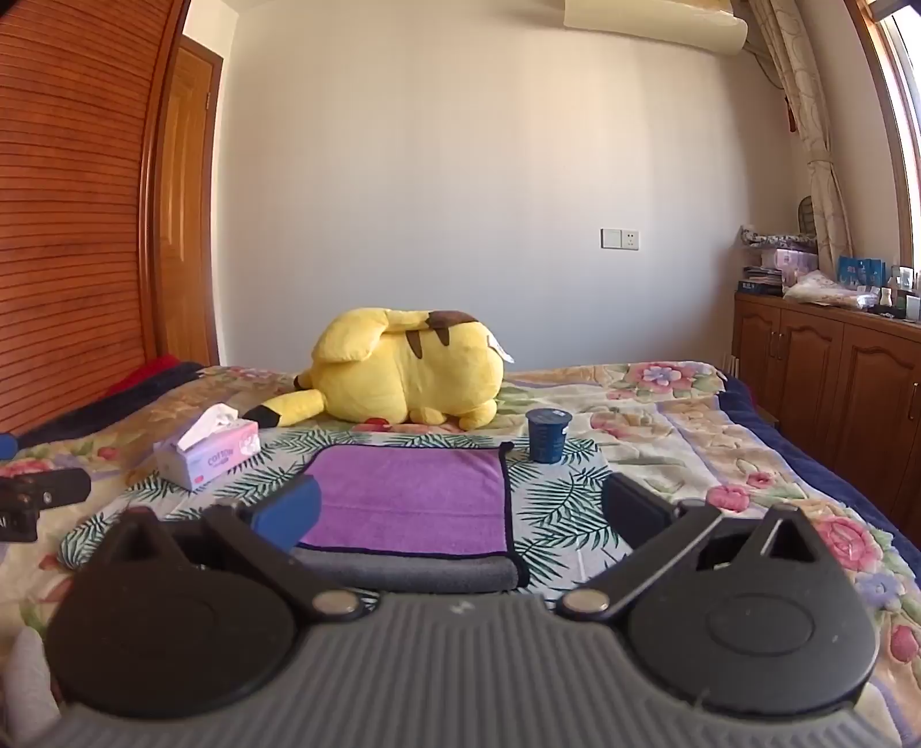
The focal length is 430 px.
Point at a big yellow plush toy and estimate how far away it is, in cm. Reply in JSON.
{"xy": [423, 367], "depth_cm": 77.8}
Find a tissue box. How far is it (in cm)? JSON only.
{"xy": [190, 468], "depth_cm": 46.0}
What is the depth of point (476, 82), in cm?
148.7
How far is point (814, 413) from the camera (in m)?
1.04
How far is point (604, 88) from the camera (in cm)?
143.9
